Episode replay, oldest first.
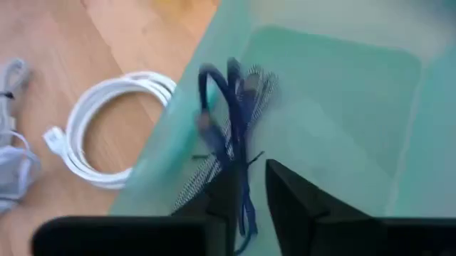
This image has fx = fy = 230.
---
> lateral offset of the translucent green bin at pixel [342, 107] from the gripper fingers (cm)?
right 9.5 cm
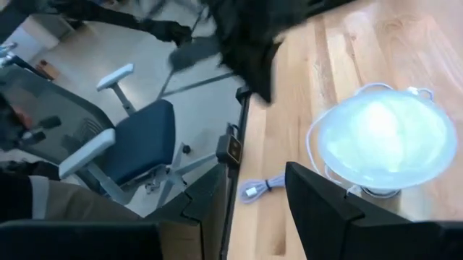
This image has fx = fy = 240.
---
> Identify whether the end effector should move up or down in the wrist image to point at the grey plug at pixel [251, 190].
down
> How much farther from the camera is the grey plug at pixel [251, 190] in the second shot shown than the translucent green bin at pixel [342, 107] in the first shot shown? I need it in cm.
17.2 cm
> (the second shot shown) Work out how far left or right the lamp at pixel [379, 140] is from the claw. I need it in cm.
right 10.3 cm
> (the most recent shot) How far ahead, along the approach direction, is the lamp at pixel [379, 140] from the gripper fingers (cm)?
6.9 cm
